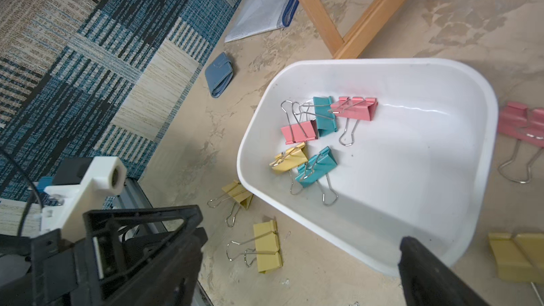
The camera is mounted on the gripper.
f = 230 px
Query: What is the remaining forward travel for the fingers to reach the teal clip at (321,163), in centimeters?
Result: Looks like 15.9 centimeters.
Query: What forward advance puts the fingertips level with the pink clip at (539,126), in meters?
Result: Approximately 0.093 meters.
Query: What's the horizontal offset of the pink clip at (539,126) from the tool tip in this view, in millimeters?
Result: 184 millimeters right, more or less.
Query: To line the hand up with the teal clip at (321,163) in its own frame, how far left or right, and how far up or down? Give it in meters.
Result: It's 0.025 meters right and 0.073 meters down.
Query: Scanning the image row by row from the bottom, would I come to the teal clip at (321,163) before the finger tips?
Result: No.
